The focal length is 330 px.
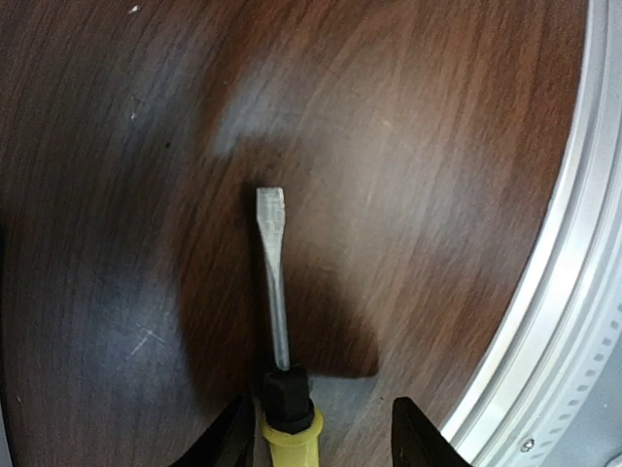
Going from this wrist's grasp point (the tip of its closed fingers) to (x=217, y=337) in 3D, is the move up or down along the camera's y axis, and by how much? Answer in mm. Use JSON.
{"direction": "up", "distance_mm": 26}

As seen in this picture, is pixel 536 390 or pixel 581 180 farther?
pixel 536 390

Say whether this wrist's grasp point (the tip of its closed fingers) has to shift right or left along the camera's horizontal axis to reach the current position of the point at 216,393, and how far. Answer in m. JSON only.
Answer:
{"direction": "left", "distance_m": 0.034}

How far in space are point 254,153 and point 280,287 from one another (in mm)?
35

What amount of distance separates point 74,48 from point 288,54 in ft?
0.198

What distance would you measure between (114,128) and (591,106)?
0.181m

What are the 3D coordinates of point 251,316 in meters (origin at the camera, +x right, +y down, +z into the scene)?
(-0.019, 0.021, 0.089)

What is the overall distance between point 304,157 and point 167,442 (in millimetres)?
105

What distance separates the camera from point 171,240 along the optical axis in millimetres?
79

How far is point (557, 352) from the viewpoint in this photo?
0.128 meters

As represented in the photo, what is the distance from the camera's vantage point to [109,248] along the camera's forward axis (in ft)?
0.248

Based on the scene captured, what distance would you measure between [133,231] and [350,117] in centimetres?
6.5

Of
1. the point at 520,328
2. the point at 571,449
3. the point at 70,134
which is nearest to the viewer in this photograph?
the point at 70,134

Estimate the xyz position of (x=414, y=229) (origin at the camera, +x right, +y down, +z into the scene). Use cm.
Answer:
(2.8, -0.4, 9.4)

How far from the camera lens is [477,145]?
0.093 m

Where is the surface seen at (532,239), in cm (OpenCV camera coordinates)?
(8.1, -0.1, 10.7)

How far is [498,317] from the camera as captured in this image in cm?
11.2

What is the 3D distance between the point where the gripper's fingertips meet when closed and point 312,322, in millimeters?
30

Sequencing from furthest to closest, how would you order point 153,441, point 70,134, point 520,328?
point 520,328 → point 153,441 → point 70,134

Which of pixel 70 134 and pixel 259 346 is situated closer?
pixel 70 134

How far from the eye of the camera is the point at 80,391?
3.21 inches

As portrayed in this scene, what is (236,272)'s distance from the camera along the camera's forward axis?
0.085 m

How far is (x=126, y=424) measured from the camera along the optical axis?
0.288ft

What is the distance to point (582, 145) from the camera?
105 millimetres

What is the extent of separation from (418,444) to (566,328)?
4.54 inches

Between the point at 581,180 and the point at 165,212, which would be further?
the point at 581,180

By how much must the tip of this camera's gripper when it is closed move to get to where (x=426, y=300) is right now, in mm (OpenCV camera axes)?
(33, -35, 8)
